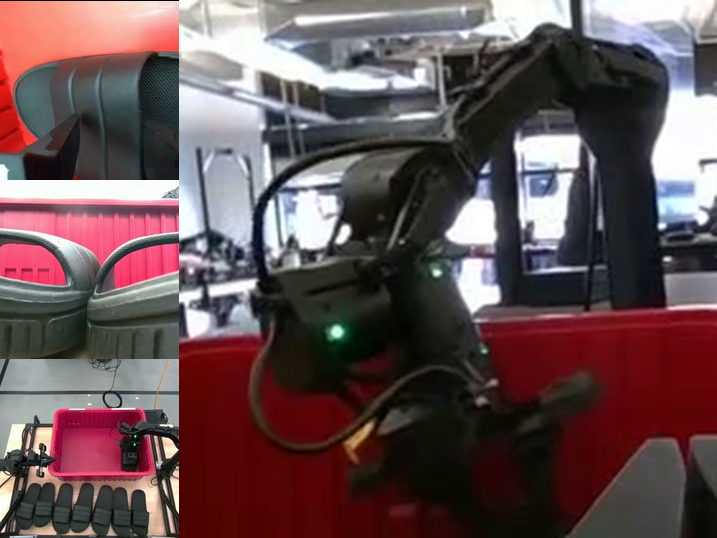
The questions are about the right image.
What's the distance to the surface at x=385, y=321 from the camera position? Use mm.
roughly 517 mm
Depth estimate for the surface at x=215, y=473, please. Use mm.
roughly 622 mm
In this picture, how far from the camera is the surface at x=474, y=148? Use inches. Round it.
roughly 22 in
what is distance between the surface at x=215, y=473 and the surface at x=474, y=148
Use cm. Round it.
roughly 30 cm
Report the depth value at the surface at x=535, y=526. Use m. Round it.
roughly 0.53 m
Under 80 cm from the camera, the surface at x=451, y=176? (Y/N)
Y
